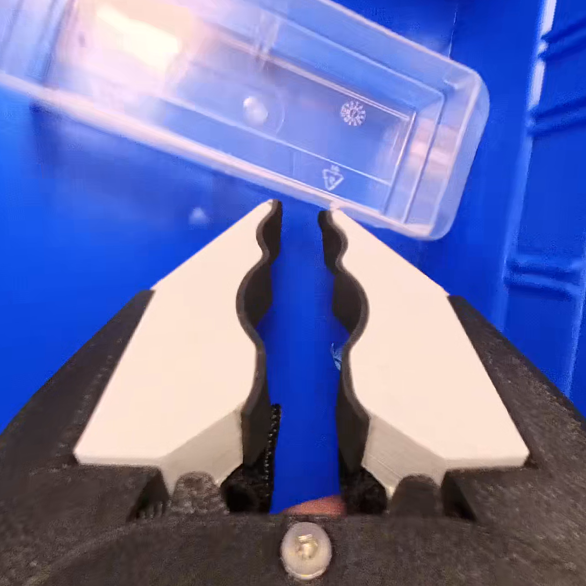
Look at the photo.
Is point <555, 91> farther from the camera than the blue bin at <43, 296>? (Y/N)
N

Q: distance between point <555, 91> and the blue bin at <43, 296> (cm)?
18 cm or so.

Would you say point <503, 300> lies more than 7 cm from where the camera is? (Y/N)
Y

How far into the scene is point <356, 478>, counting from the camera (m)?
Close to 0.19 m.

